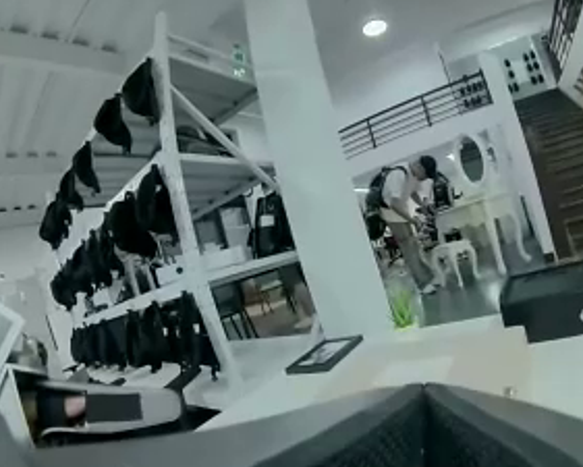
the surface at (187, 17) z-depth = 2.16 meters
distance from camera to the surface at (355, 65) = 6.53 meters
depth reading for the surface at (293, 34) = 1.45 meters
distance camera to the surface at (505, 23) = 4.58 meters
